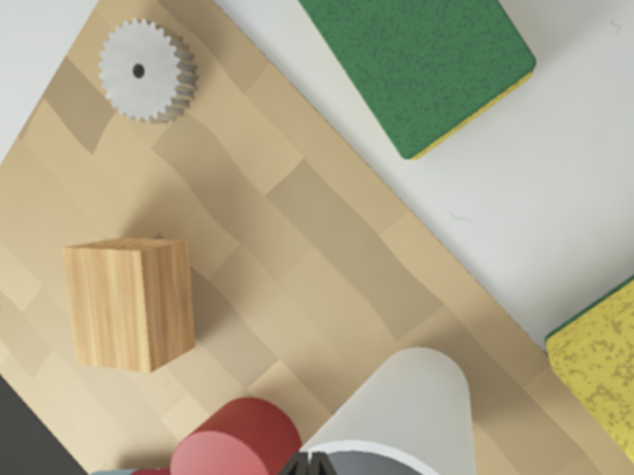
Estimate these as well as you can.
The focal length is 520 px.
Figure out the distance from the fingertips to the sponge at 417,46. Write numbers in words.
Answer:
sixteen centimetres
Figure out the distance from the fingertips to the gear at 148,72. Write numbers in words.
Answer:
twenty centimetres
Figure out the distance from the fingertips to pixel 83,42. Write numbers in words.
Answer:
twenty-five centimetres
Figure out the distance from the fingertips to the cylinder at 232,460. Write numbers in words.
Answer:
thirteen centimetres
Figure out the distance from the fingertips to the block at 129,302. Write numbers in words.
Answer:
fifteen centimetres
